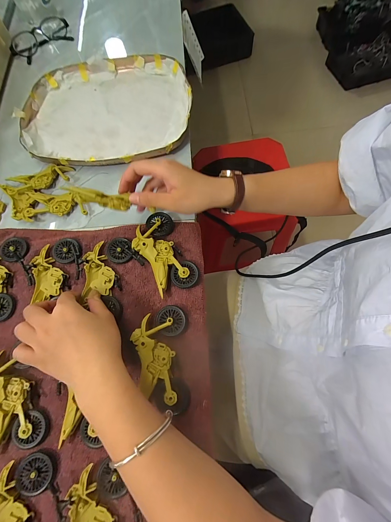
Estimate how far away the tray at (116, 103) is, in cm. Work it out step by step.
Endpoints: (19, 124), (192, 101)
True size ~ 31.1 cm
Size in pixels = sqrt((192 - 19)**2 + (124 - 101)**2) = 175 px
Focal length ~ 230 px
Depth = focal length * true size / size in pixels = 230 * 31.1 / 175 = 40.9 cm
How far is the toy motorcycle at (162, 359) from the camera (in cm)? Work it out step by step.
Endpoints: (150, 313), (172, 413)
True size ~ 12.1 cm
Size in pixels = sqrt((172 - 150)**2 + (413 - 313)**2) = 102 px
Depth = focal length * true size / size in pixels = 230 * 12.1 / 102 = 27.3 cm
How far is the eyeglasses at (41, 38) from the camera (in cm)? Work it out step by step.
Endpoints: (12, 55), (68, 24)
True size ~ 13.5 cm
Size in pixels = sqrt((68 - 12)**2 + (55 - 24)**2) = 64 px
Depth = focal length * true size / size in pixels = 230 * 13.5 / 64 = 48.5 cm
